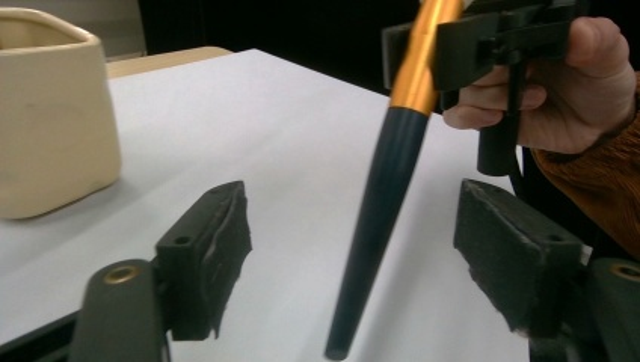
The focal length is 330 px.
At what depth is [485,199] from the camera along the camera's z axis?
0.087 meters

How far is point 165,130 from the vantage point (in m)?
0.335

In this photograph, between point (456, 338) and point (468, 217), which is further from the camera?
point (456, 338)

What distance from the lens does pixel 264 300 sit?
0.202 meters

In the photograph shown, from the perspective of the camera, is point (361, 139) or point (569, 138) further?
point (361, 139)

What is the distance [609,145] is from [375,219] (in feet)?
0.683

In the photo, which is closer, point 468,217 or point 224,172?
point 468,217

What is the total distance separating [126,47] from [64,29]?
163.9cm

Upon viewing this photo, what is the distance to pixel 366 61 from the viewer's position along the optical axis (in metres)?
0.929

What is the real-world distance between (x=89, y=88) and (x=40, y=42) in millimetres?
67

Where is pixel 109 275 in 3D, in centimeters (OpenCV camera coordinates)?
(-4.1, 1.8, 6.3)

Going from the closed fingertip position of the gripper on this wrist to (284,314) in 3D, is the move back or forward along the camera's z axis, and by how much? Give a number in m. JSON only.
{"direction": "forward", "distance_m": 0.084}

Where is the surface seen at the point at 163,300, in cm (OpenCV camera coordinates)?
(-3.1, 2.4, 6.5)

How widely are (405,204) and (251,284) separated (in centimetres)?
17.0

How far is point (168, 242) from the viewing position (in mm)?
65

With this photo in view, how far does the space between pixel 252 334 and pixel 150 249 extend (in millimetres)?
91

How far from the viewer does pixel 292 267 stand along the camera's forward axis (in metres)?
0.227

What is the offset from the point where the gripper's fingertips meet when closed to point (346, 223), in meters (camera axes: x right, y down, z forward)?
(0.012, 0.028, 0.162)

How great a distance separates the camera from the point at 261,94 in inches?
18.05

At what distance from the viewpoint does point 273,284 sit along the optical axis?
0.701ft

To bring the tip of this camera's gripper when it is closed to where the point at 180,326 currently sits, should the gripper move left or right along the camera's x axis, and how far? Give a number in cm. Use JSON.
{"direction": "left", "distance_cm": 3.9}

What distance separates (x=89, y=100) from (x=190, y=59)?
15.88 inches

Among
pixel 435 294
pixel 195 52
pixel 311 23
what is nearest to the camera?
pixel 435 294

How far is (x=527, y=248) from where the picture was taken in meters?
0.072

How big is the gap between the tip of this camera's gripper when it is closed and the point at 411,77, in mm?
51

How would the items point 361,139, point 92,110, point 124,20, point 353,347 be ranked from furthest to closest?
1. point 124,20
2. point 361,139
3. point 92,110
4. point 353,347

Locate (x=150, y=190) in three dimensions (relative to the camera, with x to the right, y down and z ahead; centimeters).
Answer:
(-13.6, 0.8, 26.0)
